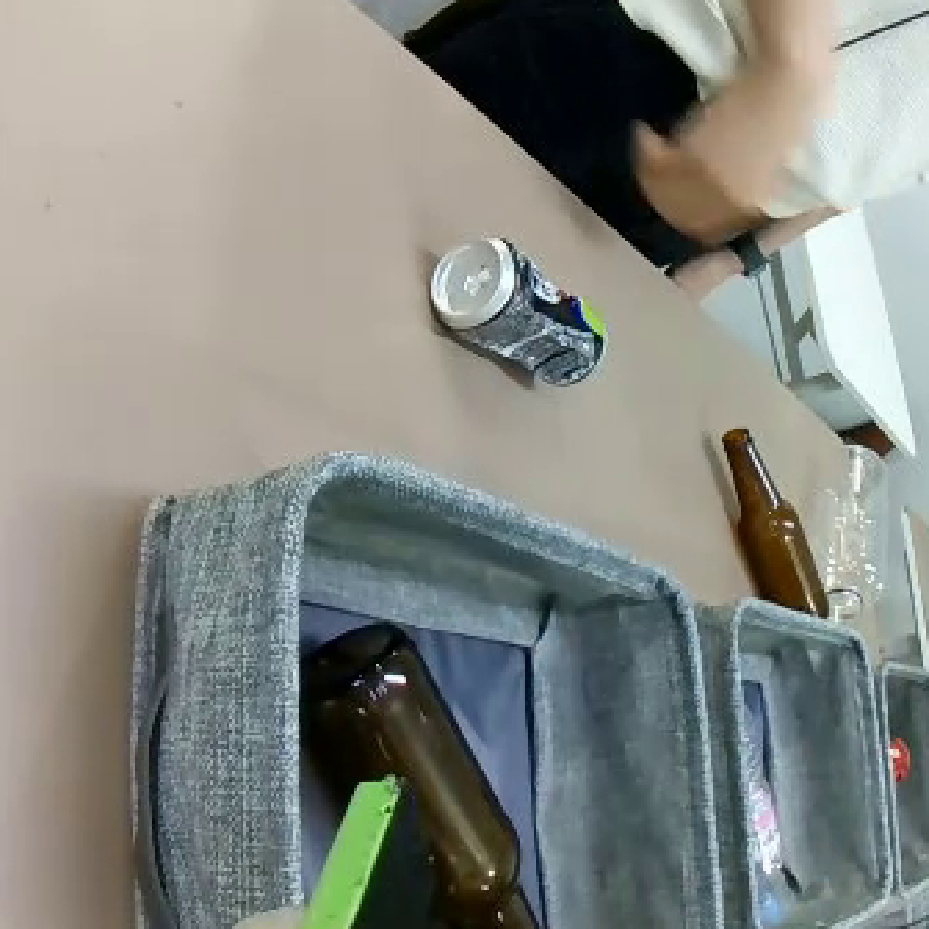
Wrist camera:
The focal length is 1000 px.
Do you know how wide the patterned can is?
4.9 centimetres
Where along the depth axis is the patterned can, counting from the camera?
50.1 centimetres
